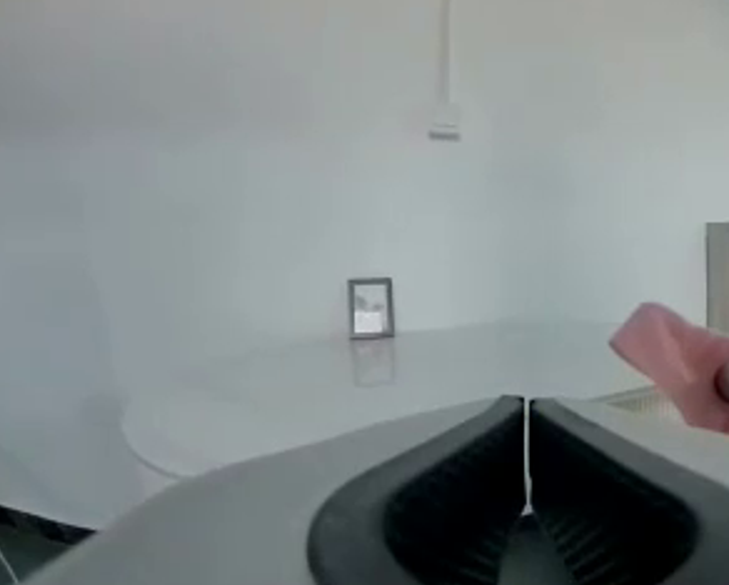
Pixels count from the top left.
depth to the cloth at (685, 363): 0.186m.
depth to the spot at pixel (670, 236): 0.987m.
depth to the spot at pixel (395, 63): 0.958m.
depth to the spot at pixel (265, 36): 0.963m.
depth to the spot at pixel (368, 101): 0.976m.
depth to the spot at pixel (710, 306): 1.005m.
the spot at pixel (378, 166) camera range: 0.999m.
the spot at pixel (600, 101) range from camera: 0.937m.
